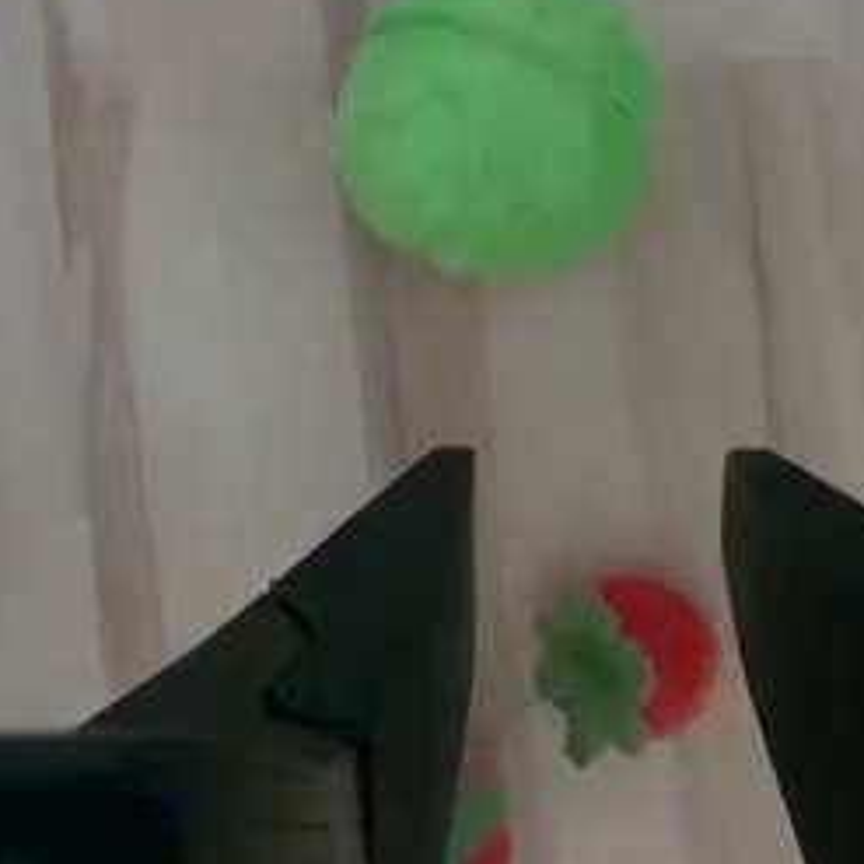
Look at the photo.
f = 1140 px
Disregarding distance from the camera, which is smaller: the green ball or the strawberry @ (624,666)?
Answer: The strawberry.
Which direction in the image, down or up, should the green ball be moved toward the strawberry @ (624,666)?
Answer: Down.
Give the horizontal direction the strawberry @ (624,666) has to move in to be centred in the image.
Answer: Left.
